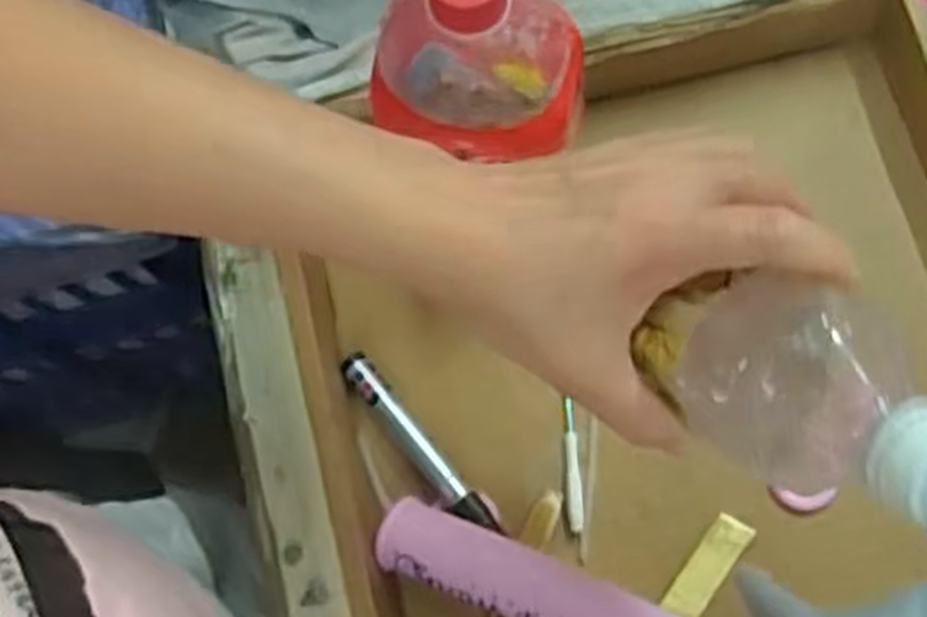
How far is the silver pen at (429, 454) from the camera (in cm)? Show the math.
Opposite edges: (348, 356), (495, 532)
True span parallel to the image plane ≈ 12.0 cm
Span in the image = √((495 - 348)² + (532 - 356)²) = 229 px
Focal length ≈ 1070 px
Distance = focal length × true span / span in the image = 1070 × 12.0 / 229 = 56.1 cm
